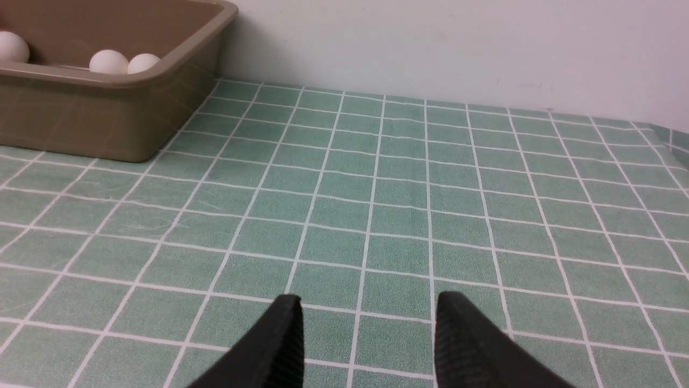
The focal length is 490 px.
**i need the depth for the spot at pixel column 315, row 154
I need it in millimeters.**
Estimated at 457 mm.

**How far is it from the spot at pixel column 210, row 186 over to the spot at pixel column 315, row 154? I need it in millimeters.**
I get 103 mm.

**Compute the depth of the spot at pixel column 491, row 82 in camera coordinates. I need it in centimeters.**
Looks like 56 cm.

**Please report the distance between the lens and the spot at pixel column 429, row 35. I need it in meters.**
Roughly 0.53 m.

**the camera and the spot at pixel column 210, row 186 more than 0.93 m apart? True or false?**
False

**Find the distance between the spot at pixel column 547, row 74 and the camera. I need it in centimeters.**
It's 55 cm away.

